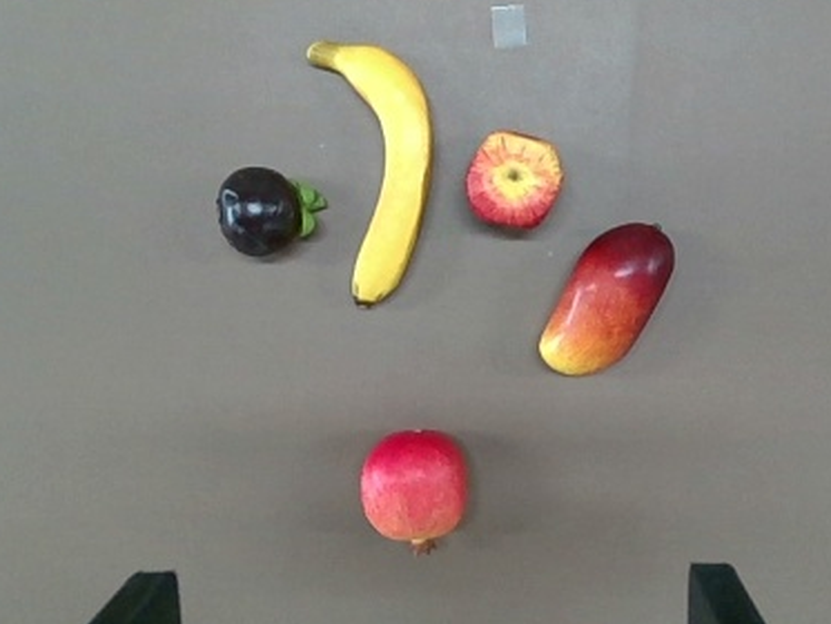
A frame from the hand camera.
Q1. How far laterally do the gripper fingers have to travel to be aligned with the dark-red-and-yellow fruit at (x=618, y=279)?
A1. right 9.3 cm

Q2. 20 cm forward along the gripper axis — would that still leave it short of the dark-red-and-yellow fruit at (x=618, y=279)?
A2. yes

